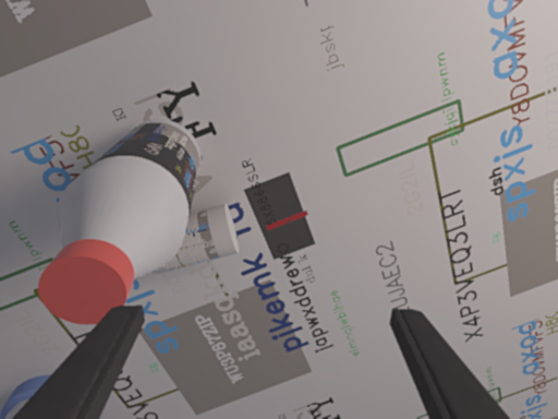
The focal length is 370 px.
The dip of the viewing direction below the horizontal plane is 66°.
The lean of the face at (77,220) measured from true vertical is 25°.
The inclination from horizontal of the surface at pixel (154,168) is 90°.
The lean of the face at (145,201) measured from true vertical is 25°.
